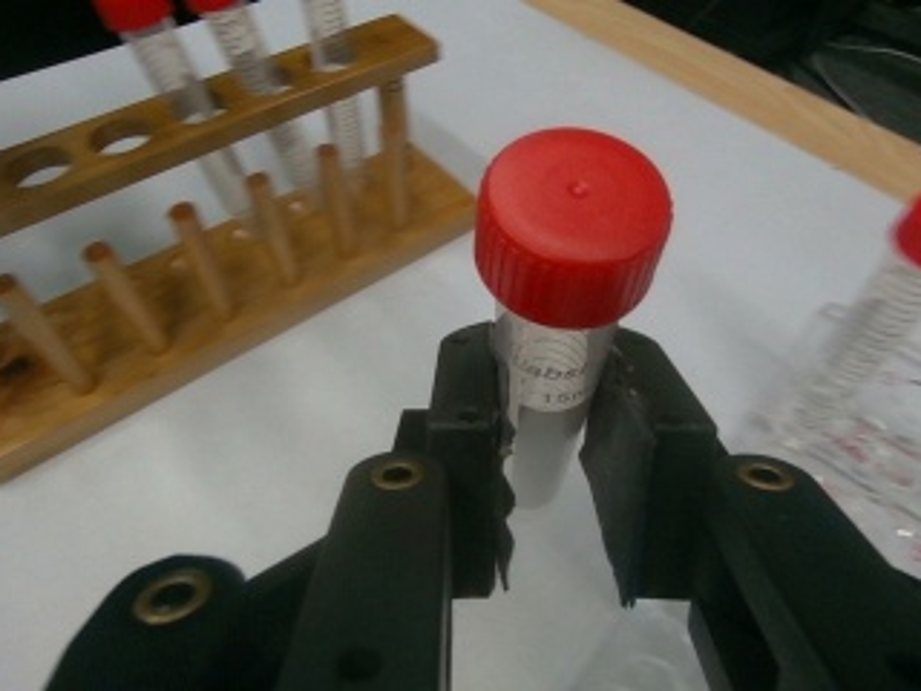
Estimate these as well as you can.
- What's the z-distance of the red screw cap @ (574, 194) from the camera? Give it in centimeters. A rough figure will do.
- around 5cm
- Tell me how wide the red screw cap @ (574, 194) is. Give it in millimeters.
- around 16mm
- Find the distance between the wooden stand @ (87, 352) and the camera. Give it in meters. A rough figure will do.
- around 0.26m
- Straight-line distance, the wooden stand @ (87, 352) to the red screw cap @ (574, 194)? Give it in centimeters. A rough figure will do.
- around 27cm
